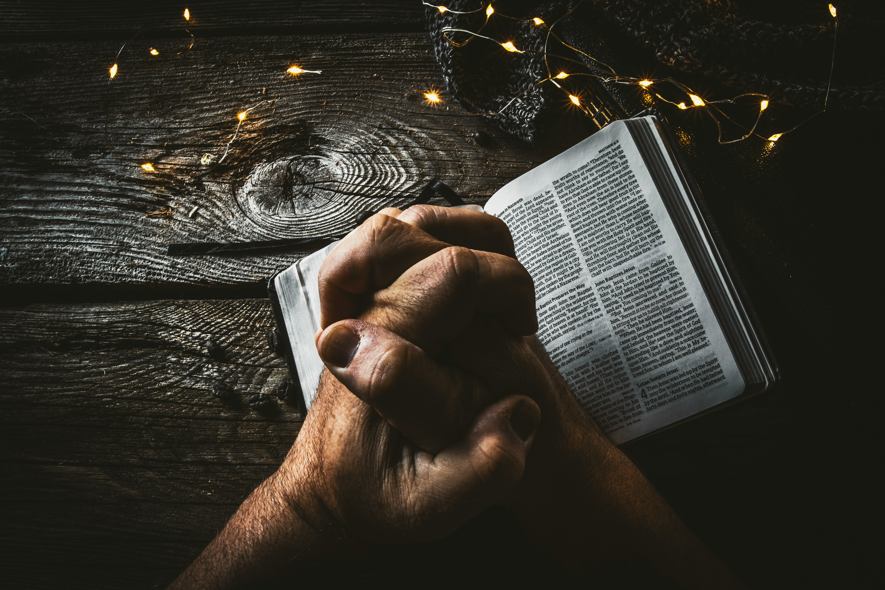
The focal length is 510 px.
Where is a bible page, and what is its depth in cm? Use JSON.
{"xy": [618, 288], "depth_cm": 26.0}
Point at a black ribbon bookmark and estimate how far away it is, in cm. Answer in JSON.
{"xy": [291, 242], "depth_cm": 30.8}
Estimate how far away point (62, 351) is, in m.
0.32
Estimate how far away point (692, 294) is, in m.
0.25
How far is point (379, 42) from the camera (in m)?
0.33
